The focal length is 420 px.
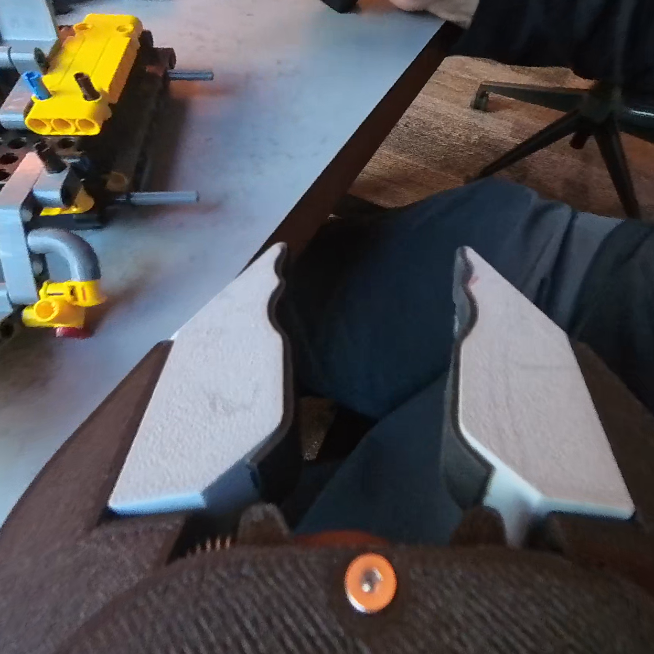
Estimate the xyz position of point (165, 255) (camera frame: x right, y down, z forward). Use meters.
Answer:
(-0.059, -0.028, 0.165)

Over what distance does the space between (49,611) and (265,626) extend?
2.7 cm

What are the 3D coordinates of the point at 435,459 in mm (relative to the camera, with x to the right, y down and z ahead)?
(54, 63, 208)

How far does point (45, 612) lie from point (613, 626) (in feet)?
0.216

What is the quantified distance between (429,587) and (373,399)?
0.819 ft

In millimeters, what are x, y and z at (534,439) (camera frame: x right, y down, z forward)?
(35, 19, 70)

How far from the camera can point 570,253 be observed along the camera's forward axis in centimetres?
26.0

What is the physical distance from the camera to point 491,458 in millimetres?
67

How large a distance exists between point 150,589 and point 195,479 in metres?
0.017

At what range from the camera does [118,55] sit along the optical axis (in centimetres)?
17.1

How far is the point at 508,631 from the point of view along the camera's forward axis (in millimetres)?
47

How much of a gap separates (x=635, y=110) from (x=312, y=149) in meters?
0.242

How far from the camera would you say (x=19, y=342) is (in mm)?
150

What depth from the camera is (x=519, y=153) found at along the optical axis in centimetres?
97.8

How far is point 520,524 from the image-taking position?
6.5 cm

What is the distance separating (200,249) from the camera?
166mm

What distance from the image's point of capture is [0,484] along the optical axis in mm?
130

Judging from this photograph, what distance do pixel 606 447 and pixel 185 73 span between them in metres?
0.222
